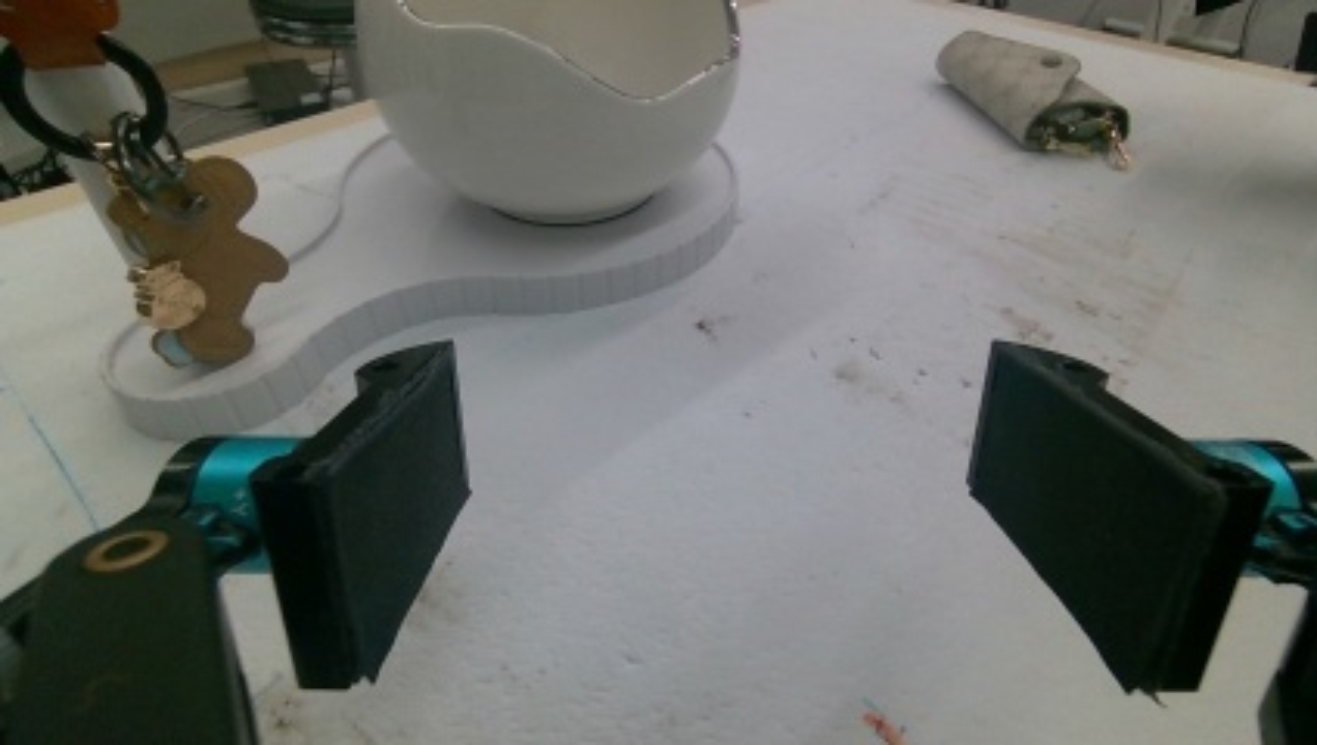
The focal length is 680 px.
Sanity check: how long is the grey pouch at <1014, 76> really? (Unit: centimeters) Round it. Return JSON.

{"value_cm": 11}

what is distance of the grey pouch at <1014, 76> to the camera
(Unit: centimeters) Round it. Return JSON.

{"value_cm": 36}

